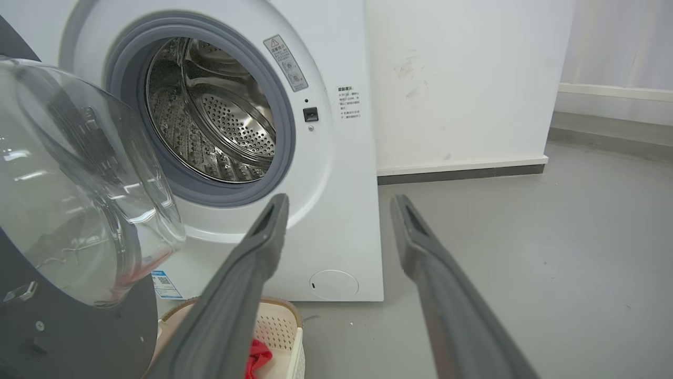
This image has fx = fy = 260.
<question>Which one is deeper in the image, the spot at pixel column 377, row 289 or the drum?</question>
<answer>drum</answer>
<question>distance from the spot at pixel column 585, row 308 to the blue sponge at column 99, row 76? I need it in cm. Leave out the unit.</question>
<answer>Not in this picture.</answer>
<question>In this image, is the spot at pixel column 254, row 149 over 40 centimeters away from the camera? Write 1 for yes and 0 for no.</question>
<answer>1</answer>
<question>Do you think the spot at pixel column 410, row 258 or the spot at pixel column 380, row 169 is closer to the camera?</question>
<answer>spot at pixel column 410, row 258</answer>
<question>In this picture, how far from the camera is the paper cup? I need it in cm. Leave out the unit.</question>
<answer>Not in this picture.</answer>
